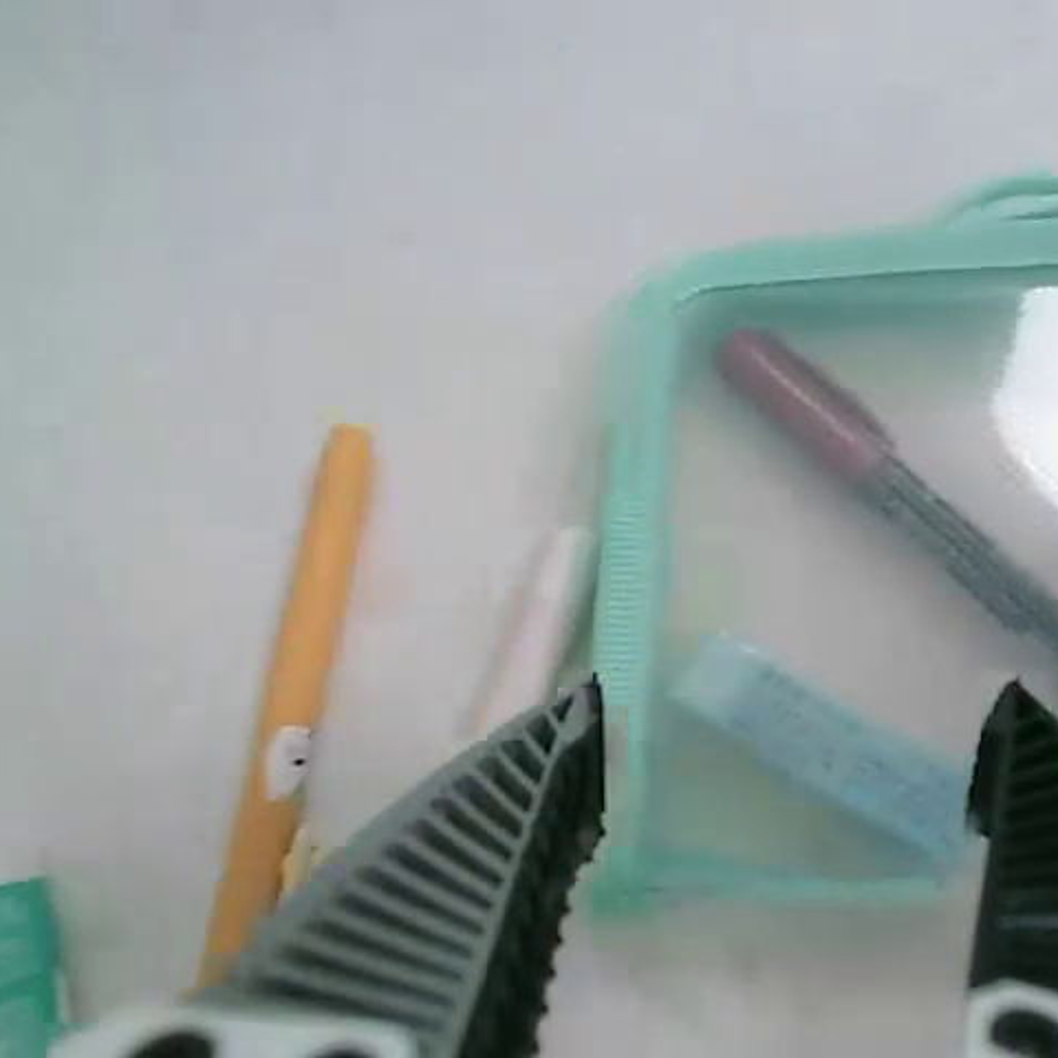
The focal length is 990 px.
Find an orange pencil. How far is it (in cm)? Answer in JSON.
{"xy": [300, 662], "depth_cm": 20.5}
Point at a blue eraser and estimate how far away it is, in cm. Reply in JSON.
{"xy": [807, 739], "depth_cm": 19.4}
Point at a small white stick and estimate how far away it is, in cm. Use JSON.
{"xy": [532, 629], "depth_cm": 20.8}
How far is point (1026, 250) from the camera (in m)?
0.201
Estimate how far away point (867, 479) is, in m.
0.207
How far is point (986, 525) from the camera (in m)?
0.202
